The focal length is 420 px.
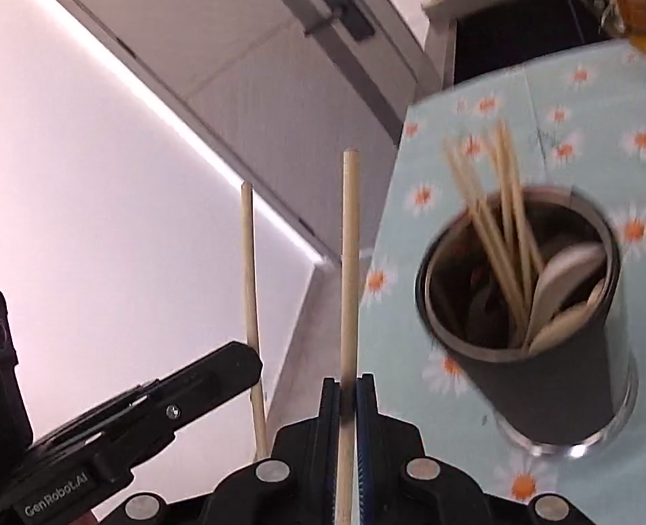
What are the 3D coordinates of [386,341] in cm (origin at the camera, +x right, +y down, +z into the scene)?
(6.4, 8.0, 41.5)

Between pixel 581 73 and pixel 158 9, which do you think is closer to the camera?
pixel 581 73

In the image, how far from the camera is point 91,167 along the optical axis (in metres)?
1.264

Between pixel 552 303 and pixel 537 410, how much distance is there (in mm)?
59

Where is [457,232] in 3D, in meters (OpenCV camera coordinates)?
(0.074, -0.017, 0.223)

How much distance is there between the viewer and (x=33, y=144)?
43.43 inches

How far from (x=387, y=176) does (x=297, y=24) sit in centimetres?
66.0

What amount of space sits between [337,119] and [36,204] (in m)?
1.048

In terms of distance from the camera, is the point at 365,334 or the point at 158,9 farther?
the point at 158,9

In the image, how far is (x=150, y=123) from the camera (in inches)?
57.13

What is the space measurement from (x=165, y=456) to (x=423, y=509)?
1.477m

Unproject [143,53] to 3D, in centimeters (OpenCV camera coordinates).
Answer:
(-65.8, -76.7, 128.0)

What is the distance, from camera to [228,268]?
5.431 feet

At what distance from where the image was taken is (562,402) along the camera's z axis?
180 millimetres

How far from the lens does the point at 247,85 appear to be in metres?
1.339

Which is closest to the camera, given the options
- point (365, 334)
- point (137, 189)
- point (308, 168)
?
point (365, 334)

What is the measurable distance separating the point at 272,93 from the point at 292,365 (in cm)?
111.5

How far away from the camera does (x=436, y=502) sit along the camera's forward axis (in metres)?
0.065

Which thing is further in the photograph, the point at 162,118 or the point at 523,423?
the point at 162,118

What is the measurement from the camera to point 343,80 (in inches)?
48.80

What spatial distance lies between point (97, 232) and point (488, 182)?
1250 mm

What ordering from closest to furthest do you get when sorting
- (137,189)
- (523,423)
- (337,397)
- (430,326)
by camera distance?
(337,397) < (430,326) < (523,423) < (137,189)

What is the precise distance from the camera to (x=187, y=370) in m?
0.149
